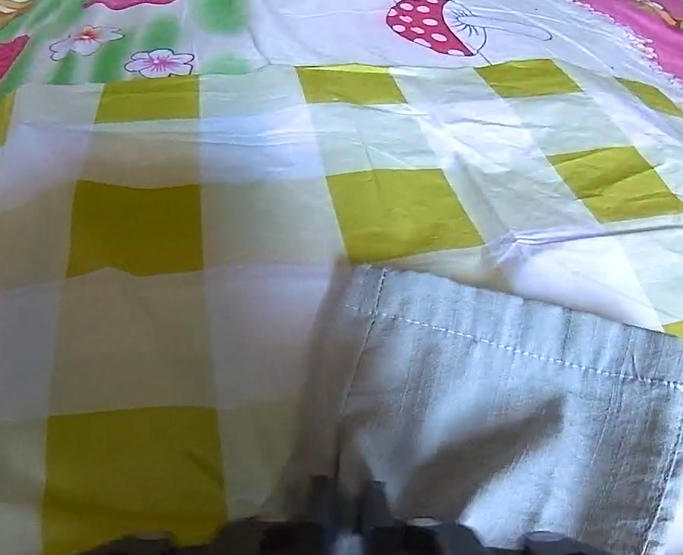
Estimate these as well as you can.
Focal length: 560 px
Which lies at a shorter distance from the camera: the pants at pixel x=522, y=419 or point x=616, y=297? The pants at pixel x=522, y=419.
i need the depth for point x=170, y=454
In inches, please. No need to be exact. 6 inches.
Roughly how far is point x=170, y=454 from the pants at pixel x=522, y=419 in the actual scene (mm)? 99 millimetres.
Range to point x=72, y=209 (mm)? 223 millimetres.
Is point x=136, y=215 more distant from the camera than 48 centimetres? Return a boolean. False
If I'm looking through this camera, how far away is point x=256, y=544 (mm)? 81 millimetres.
